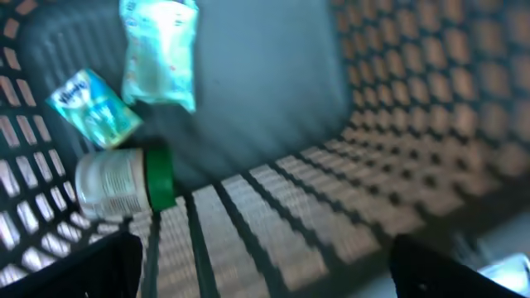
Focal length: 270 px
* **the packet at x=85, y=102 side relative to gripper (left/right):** Left.
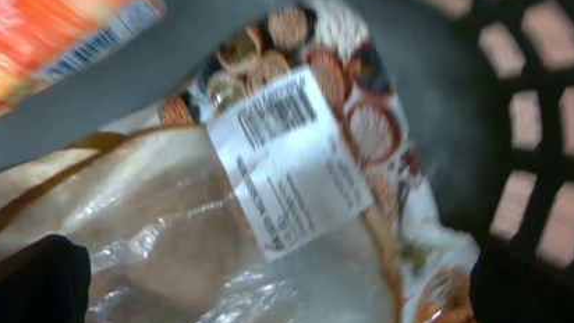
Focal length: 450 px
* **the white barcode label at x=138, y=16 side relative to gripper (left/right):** Left.
